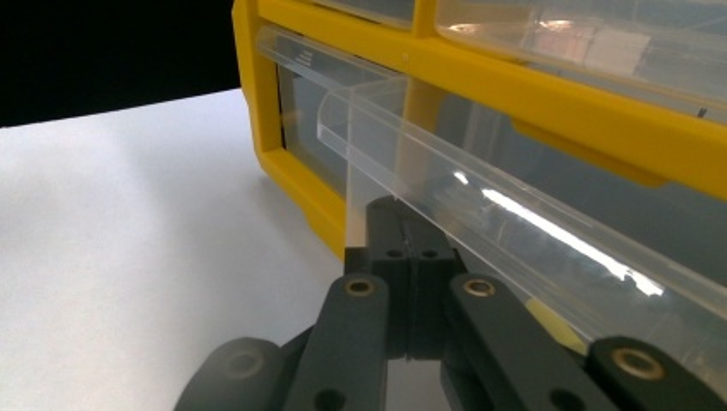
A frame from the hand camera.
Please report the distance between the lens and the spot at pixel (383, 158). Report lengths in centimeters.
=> Depth: 9.5 cm.
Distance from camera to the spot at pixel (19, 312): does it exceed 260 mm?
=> no
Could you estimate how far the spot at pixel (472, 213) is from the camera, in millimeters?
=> That's 79 mm.
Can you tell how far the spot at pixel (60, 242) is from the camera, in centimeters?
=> It's 20.4 cm away.
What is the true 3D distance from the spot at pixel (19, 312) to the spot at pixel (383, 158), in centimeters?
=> Around 18.6 cm, point to point.
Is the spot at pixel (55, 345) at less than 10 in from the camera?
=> yes
